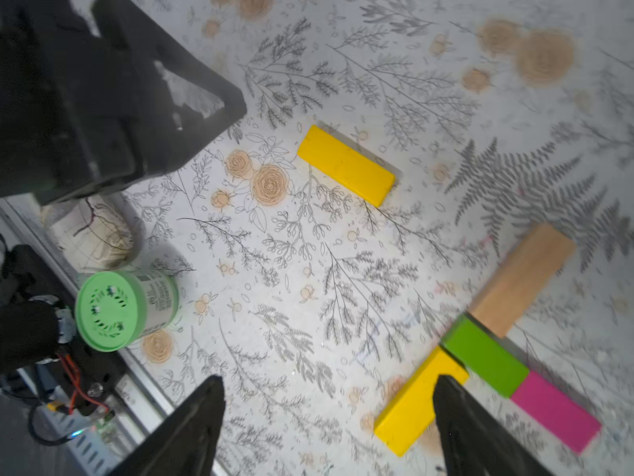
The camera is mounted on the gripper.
Prompt: Please tell me the depth of the green-lidded canister near (113,308) as seen from the camera. (in centimetres) Tell me briefly.
Response: The green-lidded canister near (113,308) appears at a camera distance of 25.2 centimeters.

Prompt: Please tell me the depth of point (347,125) as seen from the camera. (in centimetres) Tell me briefly.
Response: Point (347,125) appears at a camera distance of 25.8 centimeters.

Prompt: Please tell me the depth of point (174,441) as seen from the camera. (in centimetres) Tell me briefly.
Response: Point (174,441) appears at a camera distance of 6.8 centimeters.

Prompt: Please tell me the depth of point (411,33) as seen from the camera. (in centimetres) Tell me briefly.
Response: Point (411,33) appears at a camera distance of 24.5 centimeters.

Prompt: Please tell me the depth of point (438,156) as seen from the camera. (in centimetres) Tell me briefly.
Response: Point (438,156) appears at a camera distance of 23.7 centimeters.

